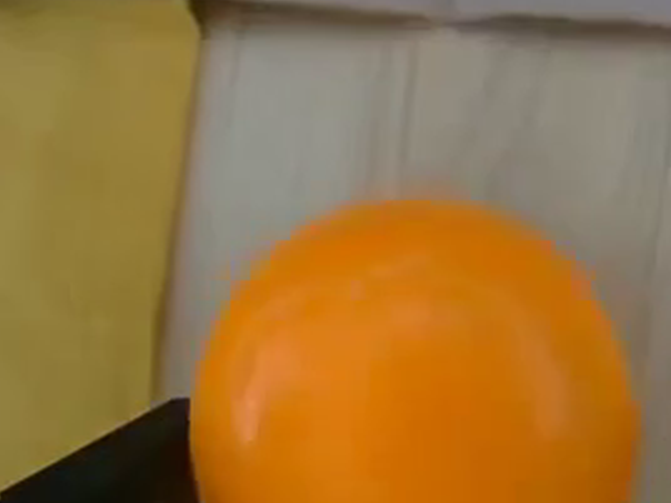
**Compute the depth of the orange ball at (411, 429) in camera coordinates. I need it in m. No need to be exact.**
Approximately 0.08 metres.

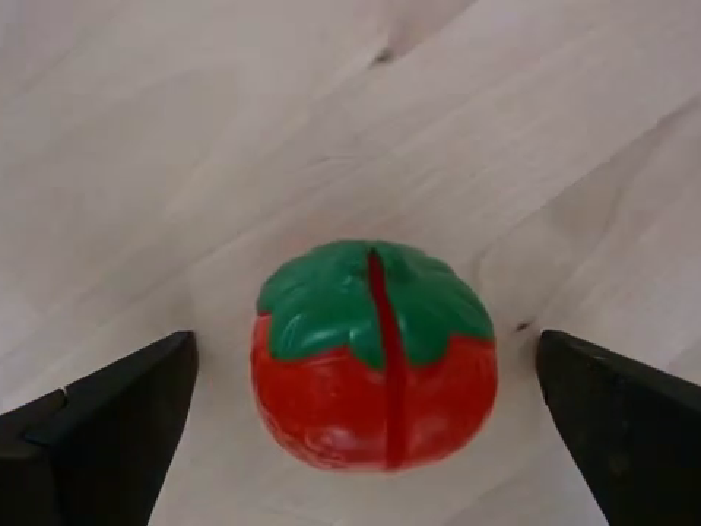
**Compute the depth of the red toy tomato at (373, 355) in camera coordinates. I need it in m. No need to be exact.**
Approximately 0.07 metres.

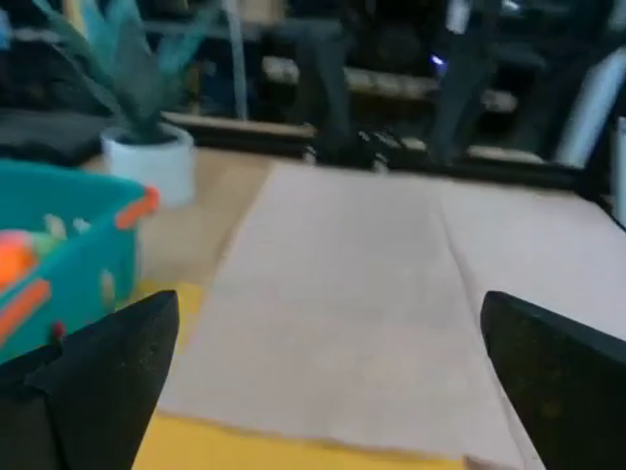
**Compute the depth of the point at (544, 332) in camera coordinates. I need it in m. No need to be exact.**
Approximately 0.08 metres.

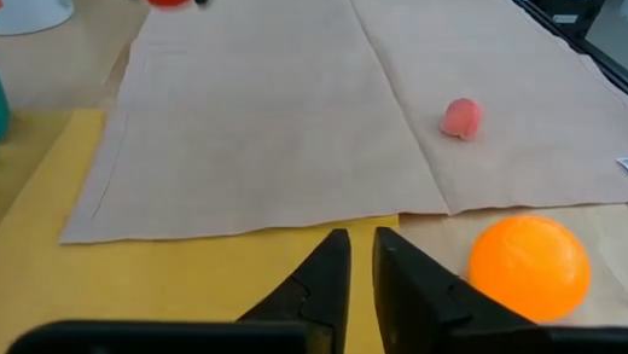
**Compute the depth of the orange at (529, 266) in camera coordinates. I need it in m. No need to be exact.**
Approximately 0.17 metres.

